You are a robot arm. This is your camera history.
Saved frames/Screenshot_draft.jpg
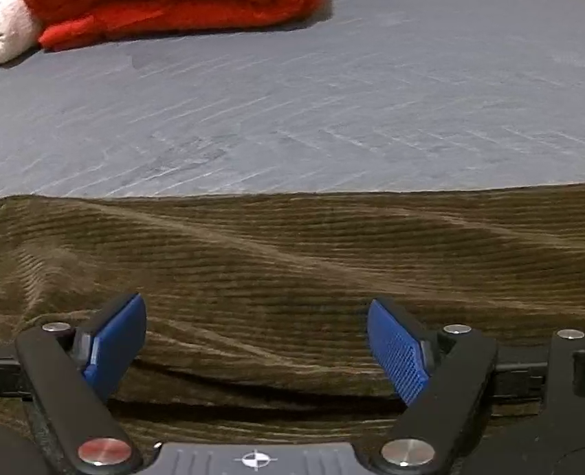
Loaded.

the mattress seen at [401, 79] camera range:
66 cm
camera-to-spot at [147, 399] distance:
29 cm
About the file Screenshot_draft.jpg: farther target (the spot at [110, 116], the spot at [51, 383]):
the spot at [110, 116]
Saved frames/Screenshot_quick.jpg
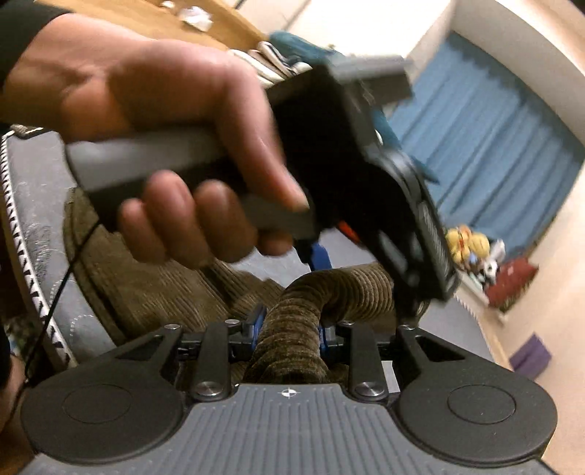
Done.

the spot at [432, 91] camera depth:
167 cm
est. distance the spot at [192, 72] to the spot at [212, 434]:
11 cm
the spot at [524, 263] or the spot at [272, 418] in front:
the spot at [272, 418]
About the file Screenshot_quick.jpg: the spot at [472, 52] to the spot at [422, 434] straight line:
253 cm
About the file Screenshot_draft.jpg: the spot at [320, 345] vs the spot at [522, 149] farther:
the spot at [522, 149]
